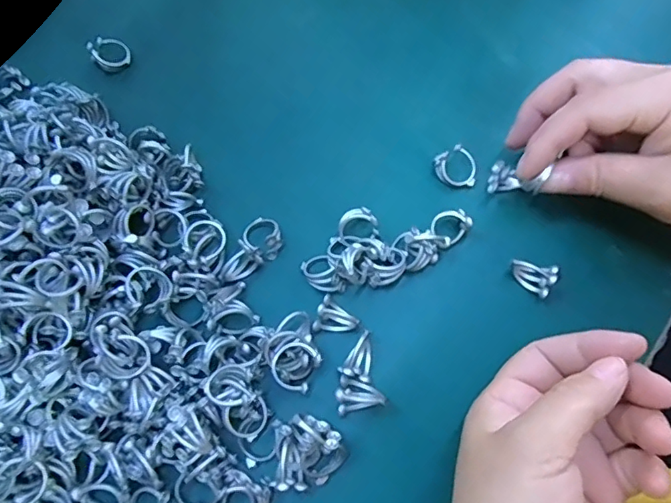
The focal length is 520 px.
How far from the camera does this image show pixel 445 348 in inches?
10.77

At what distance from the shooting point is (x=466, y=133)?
0.31 m

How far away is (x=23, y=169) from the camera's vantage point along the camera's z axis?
0.838 feet

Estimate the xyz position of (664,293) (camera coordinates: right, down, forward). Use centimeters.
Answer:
(17.2, 2.2, 27.0)

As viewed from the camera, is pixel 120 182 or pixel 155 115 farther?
pixel 155 115

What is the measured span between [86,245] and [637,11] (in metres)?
0.37

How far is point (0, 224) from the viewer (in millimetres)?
246

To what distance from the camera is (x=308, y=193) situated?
0.30 m

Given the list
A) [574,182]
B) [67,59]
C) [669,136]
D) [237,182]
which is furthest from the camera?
[67,59]

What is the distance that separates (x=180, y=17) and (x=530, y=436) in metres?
0.32

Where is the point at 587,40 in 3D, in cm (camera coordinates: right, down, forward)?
(16.2, -13.6, 33.3)

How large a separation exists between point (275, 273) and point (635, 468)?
187mm

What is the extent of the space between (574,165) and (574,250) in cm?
5.0

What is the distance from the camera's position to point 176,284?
26.6 cm

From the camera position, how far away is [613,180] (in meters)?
0.24

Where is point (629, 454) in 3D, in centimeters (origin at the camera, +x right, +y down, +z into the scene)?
(12.5, 8.6, 22.0)

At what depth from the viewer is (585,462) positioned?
0.22 metres

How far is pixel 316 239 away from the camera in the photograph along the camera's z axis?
288 mm

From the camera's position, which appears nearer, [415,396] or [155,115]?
[415,396]

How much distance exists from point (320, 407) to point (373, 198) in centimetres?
11.9

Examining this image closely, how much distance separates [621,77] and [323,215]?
0.16 meters

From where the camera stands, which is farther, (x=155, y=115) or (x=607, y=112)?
(x=155, y=115)

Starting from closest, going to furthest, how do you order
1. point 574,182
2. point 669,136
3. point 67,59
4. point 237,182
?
point 669,136 → point 574,182 → point 237,182 → point 67,59
